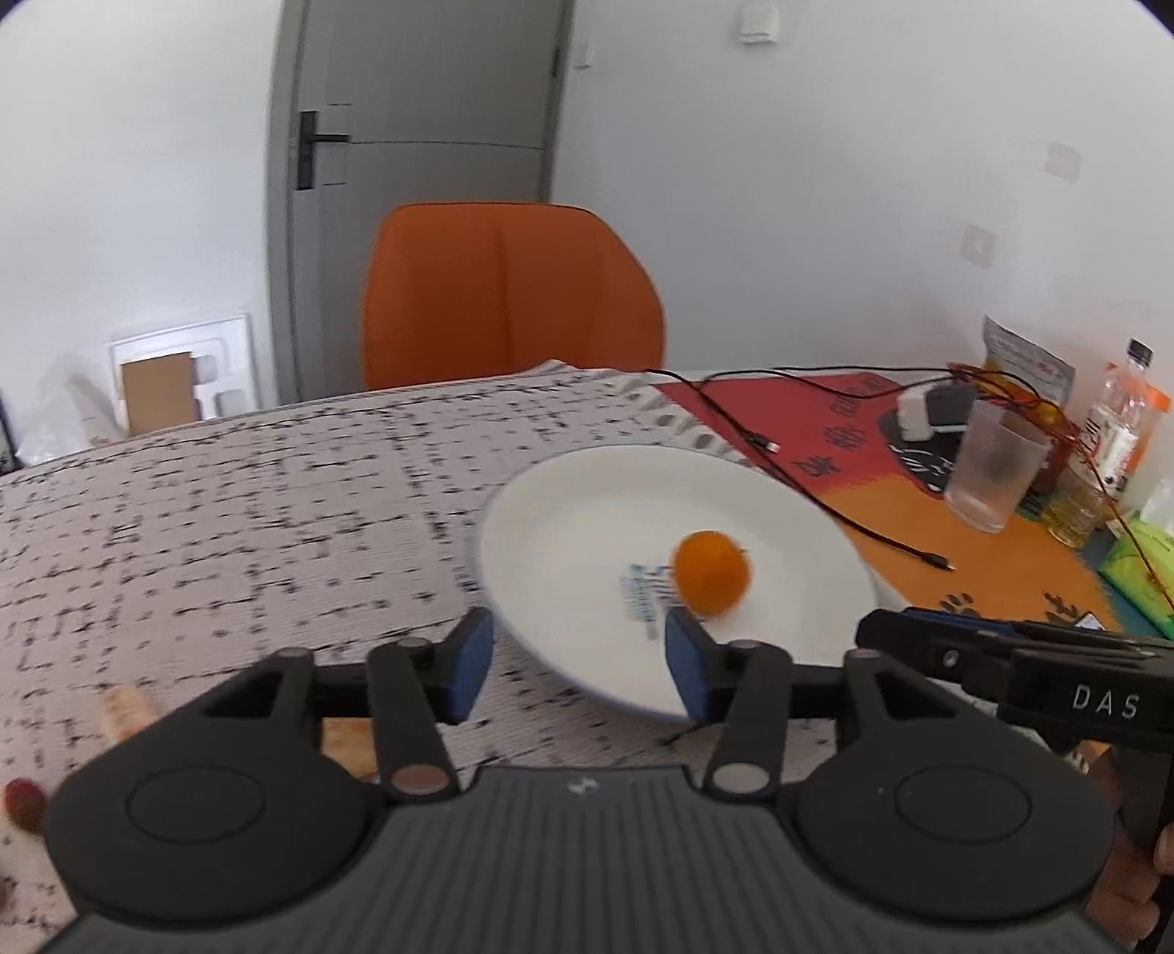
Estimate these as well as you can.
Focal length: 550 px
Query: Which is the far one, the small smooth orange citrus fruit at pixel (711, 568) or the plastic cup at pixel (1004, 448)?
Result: The farther one is the plastic cup.
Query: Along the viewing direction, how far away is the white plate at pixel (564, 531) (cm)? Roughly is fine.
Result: Looks like 31 cm.
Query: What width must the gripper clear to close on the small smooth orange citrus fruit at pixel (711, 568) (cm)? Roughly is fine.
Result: Just about 4 cm.
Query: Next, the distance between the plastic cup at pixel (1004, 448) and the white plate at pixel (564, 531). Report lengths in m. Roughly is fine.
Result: My estimate is 0.38 m.
